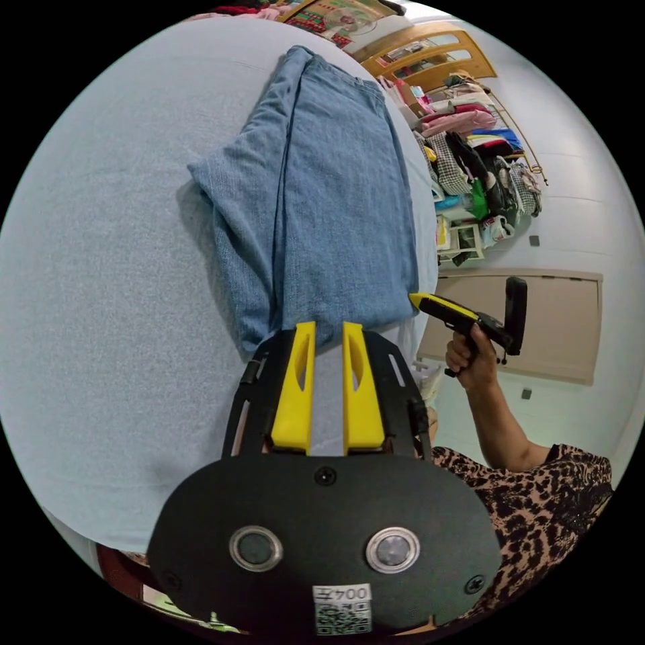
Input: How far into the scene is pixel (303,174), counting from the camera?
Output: 15.8 cm.
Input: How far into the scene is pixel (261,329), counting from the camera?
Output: 15.2 cm.
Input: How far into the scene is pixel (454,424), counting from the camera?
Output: 157.6 cm.
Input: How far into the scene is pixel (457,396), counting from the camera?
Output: 160.6 cm.
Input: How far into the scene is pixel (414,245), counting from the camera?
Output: 29.9 cm.
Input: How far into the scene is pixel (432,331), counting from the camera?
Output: 186.9 cm.
